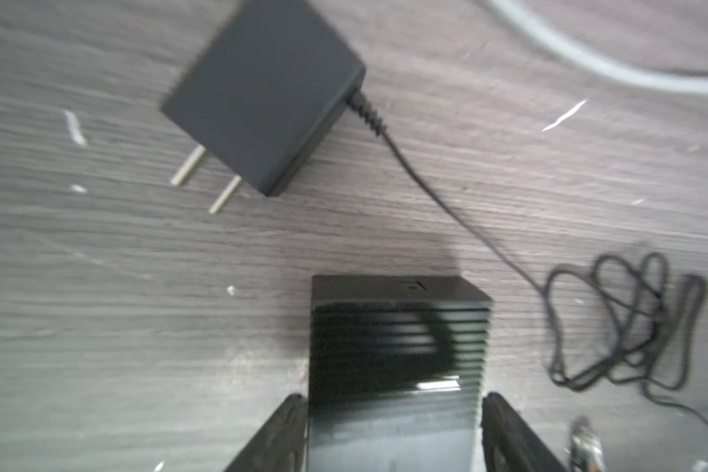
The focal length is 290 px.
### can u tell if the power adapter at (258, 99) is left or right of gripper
left

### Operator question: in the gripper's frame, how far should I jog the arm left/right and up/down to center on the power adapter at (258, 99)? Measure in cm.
left: 3.6, up: 8.6

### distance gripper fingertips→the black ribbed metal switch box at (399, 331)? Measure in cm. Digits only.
2.5

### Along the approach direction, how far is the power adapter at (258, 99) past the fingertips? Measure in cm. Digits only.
3.0

